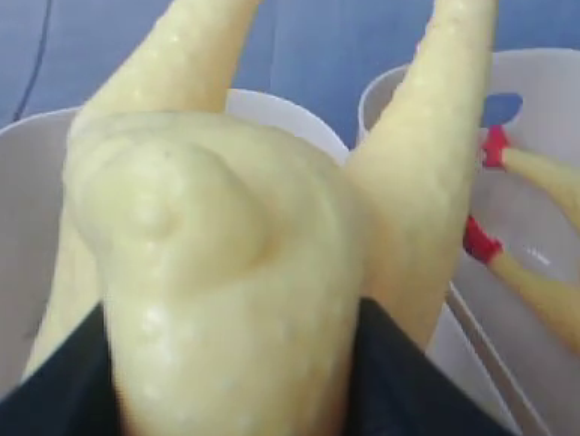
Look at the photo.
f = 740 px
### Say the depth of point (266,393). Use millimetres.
About 95 mm.

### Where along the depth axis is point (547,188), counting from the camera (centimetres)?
It's roughly 37.4 cm from the lens.

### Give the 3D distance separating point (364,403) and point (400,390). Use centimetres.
Looks like 1.2 cm.

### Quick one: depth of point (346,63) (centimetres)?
Around 60.9 cm.

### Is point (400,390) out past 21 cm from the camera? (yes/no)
No

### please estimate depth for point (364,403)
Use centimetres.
The depth is 10.1 cm.

